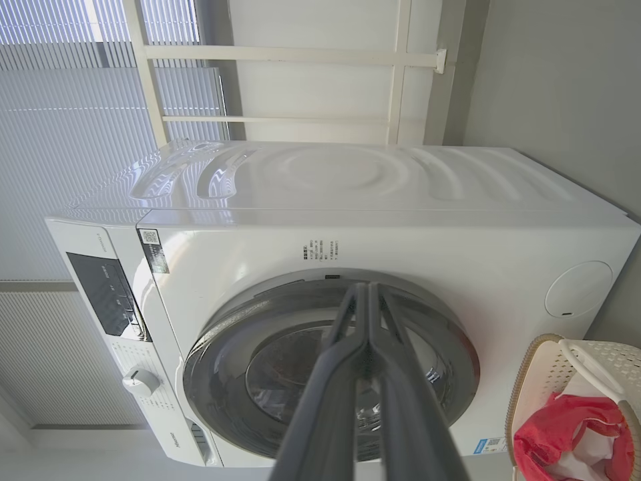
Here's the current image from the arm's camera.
**Is the point at 119,195 out past 300 mm from the camera? Answer in JSON.**
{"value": true}

**distance camera the point at 604,336
Answer in mm. Answer in JSON.**
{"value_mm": 459}

**Which of the point at 104,39 and the point at 47,200 is the camera farther from? Answer in JSON.**
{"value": "point at 47,200"}

**How long would a straight line from the point at 575,409 to the point at 416,125 be, in mm? Answer in JSON.**
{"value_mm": 946}

**What is the depth value of the point at 575,409, in mm? Answer in JSON.**
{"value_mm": 367}

